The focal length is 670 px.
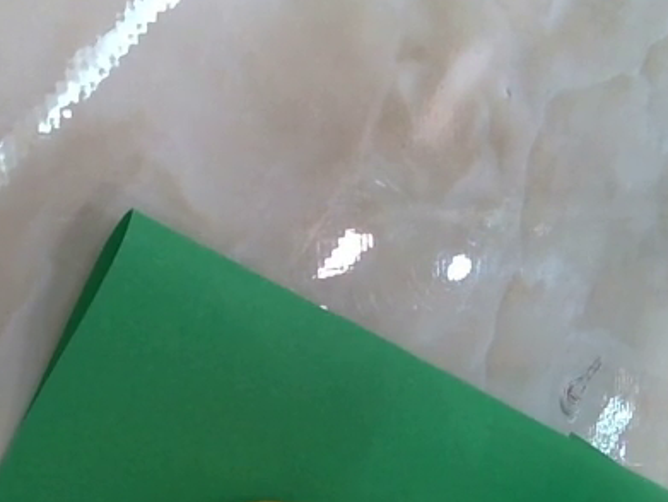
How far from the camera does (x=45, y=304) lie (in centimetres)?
7.2

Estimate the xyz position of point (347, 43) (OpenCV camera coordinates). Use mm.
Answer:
(2, -29, 96)

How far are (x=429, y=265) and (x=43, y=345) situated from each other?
0.060 m

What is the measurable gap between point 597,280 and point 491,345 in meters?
0.032

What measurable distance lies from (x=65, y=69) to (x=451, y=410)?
7.4 cm

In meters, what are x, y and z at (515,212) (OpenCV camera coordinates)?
(0.031, -0.006, 0.119)

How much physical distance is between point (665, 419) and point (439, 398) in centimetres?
7.8

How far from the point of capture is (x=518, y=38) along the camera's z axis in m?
0.117

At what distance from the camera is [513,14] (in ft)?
0.381

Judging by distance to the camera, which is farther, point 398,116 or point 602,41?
point 602,41

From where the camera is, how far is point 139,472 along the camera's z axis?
78mm

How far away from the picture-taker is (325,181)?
9.5 cm

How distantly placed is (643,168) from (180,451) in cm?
11.0

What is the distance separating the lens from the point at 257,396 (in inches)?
3.37

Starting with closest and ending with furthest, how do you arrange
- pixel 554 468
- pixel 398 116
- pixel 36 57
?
pixel 36 57
pixel 398 116
pixel 554 468

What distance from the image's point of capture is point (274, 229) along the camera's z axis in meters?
0.090

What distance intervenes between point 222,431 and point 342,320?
0.023 meters

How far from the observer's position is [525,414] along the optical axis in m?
0.125

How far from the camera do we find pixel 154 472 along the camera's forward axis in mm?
79

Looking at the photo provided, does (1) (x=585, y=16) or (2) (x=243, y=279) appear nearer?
(2) (x=243, y=279)

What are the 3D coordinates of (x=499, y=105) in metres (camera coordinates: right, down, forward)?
(0.027, -0.024, 0.115)

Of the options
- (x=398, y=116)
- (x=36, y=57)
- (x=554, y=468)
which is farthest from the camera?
(x=554, y=468)

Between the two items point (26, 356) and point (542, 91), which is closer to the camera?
point (26, 356)
